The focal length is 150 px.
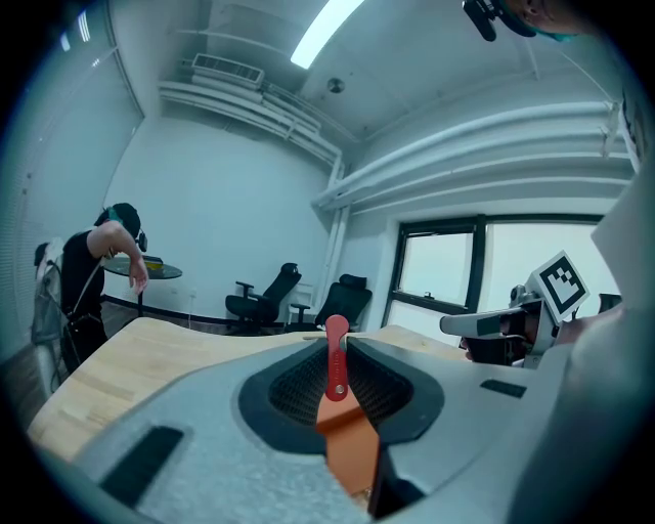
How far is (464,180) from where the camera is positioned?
100.9cm

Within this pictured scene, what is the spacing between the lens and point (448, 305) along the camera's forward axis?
1.233 metres

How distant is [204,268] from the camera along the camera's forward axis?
1574 millimetres

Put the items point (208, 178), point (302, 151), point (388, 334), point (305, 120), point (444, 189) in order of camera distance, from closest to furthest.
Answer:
point (388, 334) < point (444, 189) < point (208, 178) < point (305, 120) < point (302, 151)

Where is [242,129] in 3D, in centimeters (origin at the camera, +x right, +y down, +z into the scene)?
(-128.9, -191.1, 163.8)

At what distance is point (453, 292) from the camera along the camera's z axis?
4.106 ft

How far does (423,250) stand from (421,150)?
1056 millimetres

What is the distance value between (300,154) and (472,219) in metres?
2.492

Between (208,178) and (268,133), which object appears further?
(268,133)

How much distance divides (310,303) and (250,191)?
1.828 meters

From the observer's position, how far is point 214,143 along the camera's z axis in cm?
146.0

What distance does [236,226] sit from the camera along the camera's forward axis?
5.787ft

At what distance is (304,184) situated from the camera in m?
2.249

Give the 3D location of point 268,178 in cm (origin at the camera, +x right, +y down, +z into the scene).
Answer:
(-88.7, -117.6, 194.1)

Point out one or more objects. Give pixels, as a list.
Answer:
- red utility knife (335, 361)
- box (350, 454)

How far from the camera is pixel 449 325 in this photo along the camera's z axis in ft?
0.524

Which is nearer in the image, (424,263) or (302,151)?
(424,263)

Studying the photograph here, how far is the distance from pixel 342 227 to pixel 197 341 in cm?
196.8
